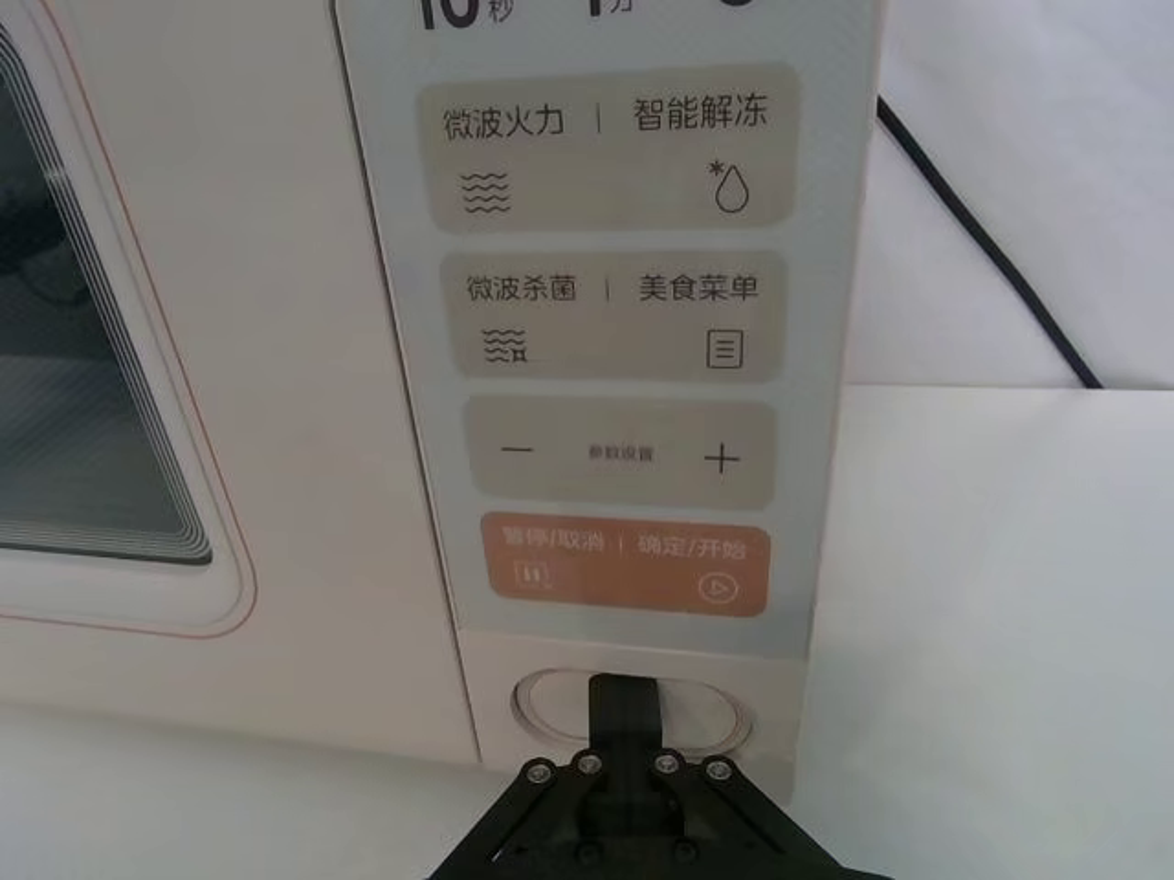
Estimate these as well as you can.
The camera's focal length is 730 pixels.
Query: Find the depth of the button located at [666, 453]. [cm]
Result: The estimated depth of the button located at [666, 453] from the camera is 13.5 centimetres.
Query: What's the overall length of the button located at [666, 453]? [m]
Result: In the real world, the longest dimension of the button located at [666, 453] is about 0.058 metres.
